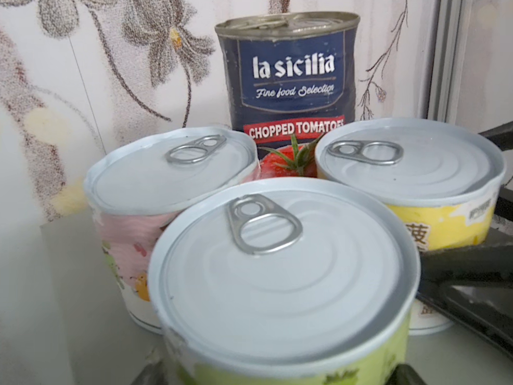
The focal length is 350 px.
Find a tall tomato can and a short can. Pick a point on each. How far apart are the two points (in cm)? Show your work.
Tall tomato can: pixel (289, 54), depth ≈ 15.1 cm
Short can: pixel (428, 166), depth ≈ 13.8 cm
Gap across the image ≈ 7.1 cm
Depth gap = 15.1 − 13.8 = 1.3 cm
Straight-line distance = √(gap across the image² + depth gap²) = √(7.1² + 1.3²) = 7.2 cm
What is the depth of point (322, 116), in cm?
16.7
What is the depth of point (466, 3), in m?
0.613
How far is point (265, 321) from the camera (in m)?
0.079
